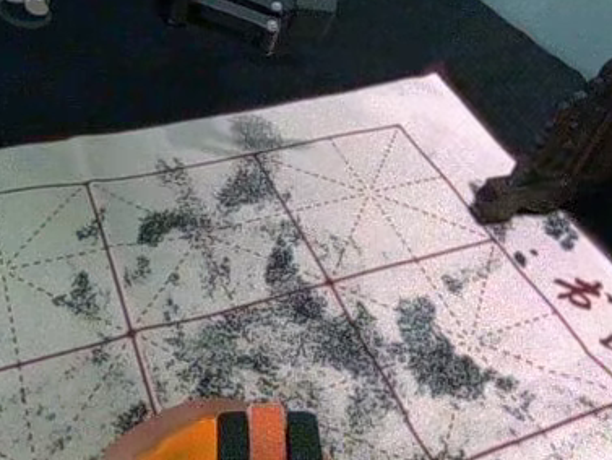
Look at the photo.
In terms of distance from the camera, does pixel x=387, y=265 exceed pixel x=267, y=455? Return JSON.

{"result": true}

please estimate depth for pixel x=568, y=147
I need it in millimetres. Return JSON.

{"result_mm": 339}

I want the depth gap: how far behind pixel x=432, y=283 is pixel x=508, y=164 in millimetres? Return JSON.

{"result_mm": 71}

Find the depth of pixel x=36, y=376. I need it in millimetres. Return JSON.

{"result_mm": 258}

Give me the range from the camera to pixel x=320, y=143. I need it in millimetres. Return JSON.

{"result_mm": 386}

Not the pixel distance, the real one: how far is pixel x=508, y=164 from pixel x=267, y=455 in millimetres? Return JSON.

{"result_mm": 293}

